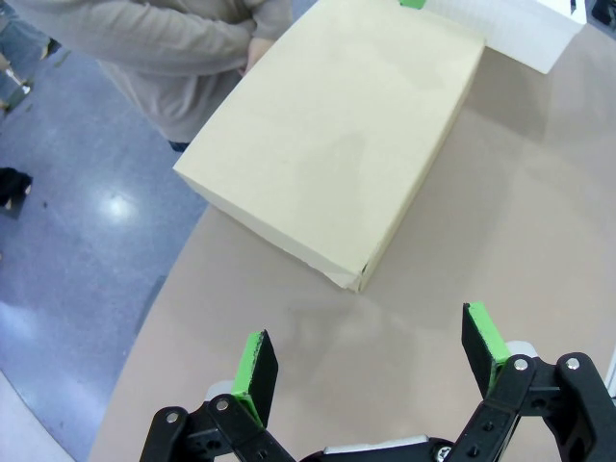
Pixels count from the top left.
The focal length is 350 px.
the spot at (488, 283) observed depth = 0.38 m
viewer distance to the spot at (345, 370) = 0.38 m
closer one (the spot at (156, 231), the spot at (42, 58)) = the spot at (156, 231)
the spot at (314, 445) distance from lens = 0.36 m
